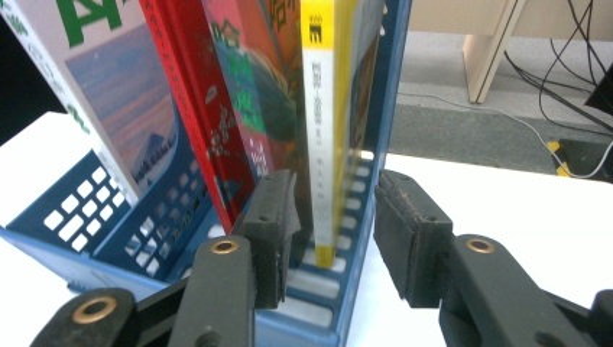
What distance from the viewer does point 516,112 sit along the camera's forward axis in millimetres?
1448

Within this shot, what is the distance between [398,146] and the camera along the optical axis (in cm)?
133.3

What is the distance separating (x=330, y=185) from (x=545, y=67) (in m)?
2.056

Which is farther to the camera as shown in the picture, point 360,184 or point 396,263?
point 360,184

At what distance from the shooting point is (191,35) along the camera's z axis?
157 mm

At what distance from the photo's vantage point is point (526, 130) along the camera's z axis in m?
1.360

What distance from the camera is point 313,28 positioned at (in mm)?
126

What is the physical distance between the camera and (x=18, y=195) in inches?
14.52

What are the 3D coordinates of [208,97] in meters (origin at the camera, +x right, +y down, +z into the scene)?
(-0.057, -0.045, 0.184)

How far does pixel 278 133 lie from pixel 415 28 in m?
1.403

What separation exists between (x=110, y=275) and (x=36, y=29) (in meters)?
0.141

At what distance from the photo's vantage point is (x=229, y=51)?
13.7cm

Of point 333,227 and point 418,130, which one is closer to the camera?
point 333,227

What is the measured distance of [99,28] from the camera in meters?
0.183

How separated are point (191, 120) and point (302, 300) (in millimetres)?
172

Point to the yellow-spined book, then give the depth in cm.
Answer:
[327,130], 16.3 cm

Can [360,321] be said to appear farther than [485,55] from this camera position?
No

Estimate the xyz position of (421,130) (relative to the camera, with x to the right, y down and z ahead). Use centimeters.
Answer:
(51.2, -19.3, 139.6)
